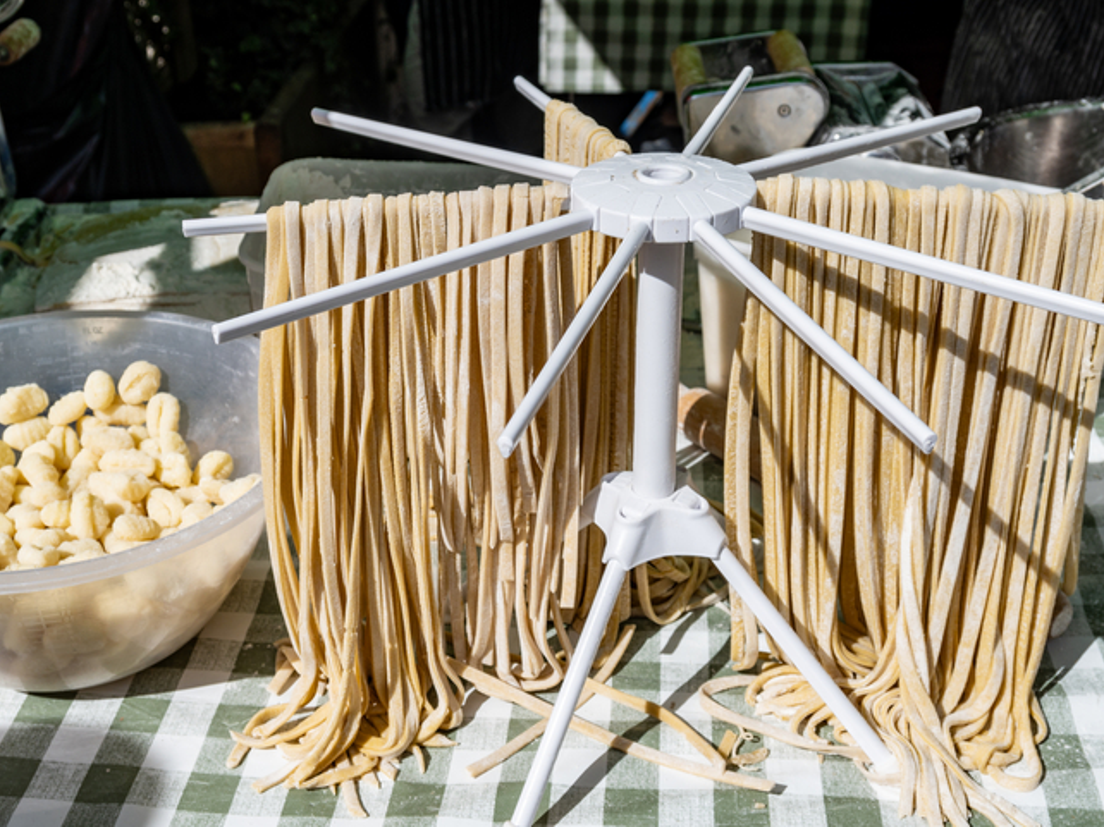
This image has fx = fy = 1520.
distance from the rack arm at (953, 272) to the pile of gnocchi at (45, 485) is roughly 45.7 centimeters
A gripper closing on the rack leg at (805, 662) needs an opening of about 1.0 centimeters.
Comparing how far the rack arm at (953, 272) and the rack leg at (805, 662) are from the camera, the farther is the rack leg.
